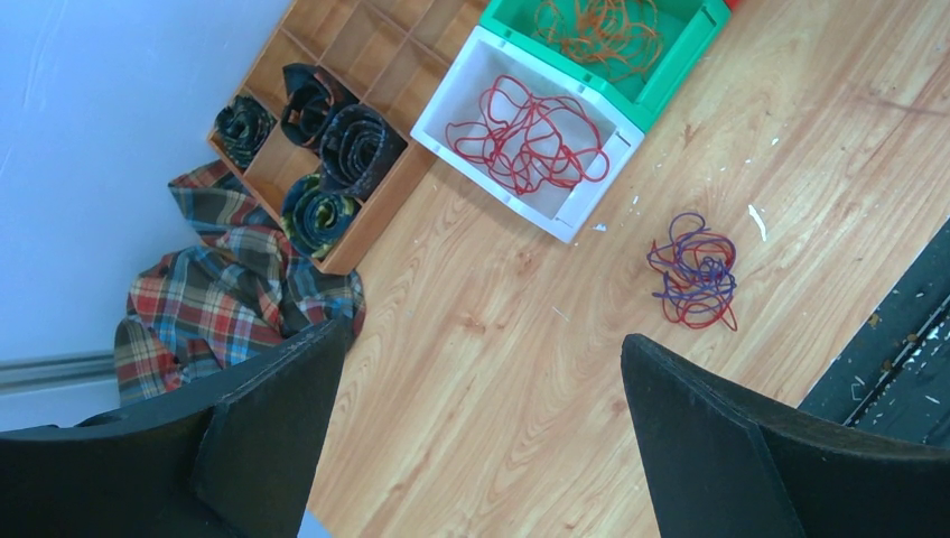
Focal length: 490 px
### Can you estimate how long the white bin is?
0.186 m

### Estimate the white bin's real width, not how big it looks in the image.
0.121 m

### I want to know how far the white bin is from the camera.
0.481 m

